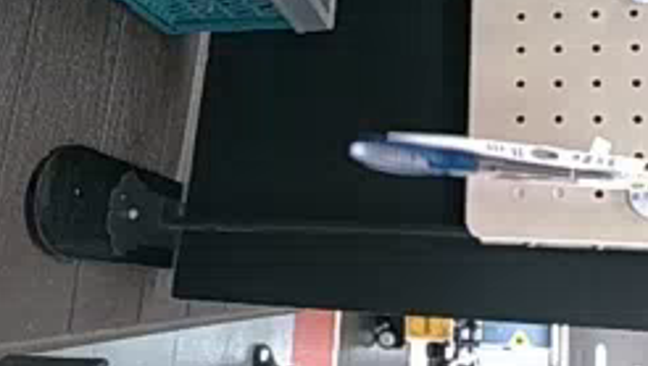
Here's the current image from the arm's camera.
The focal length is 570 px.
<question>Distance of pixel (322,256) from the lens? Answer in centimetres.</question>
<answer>50.5 centimetres</answer>
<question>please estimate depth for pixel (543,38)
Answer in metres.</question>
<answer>0.443 metres</answer>
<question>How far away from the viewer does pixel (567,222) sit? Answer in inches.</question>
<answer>16.4 inches</answer>
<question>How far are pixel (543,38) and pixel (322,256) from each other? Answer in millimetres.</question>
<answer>261 millimetres</answer>
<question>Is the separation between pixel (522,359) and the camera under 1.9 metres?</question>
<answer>no</answer>
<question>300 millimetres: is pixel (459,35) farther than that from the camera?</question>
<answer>yes</answer>
